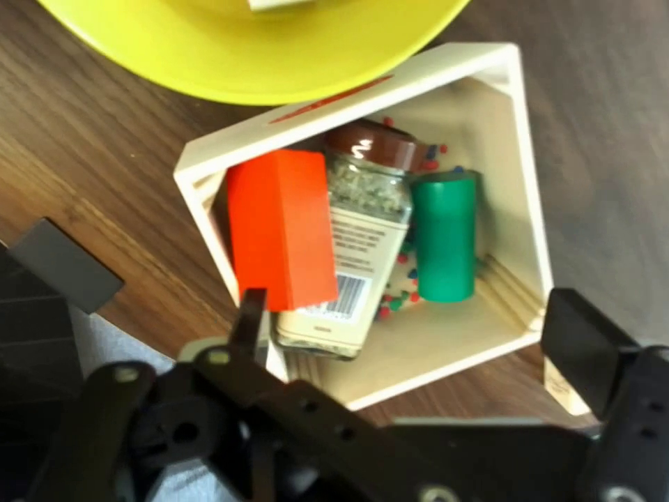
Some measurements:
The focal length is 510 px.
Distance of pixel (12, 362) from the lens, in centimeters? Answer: Approx. 144.5 cm
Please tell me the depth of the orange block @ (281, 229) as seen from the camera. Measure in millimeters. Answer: Approx. 187 mm
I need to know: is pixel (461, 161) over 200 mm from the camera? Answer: Yes
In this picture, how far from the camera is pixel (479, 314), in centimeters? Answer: Approx. 27.0 cm
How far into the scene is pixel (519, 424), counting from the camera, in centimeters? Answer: Approx. 9.8 cm
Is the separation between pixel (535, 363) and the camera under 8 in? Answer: No
